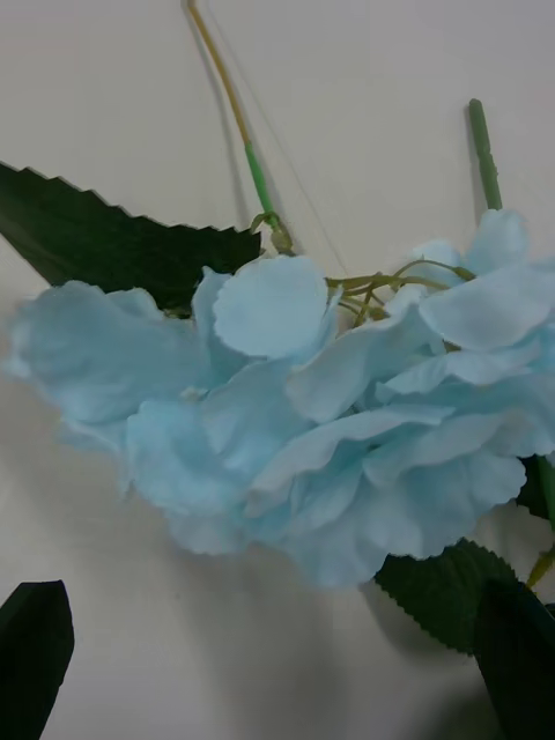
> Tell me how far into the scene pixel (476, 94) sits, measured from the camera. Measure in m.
About 0.214m
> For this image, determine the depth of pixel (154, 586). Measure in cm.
About 15.3cm
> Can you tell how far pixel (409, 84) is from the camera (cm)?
About 21.1cm
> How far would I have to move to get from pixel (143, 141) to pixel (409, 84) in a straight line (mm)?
About 126mm
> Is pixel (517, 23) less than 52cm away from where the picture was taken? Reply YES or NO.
YES
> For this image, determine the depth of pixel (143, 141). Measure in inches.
About 7.5in
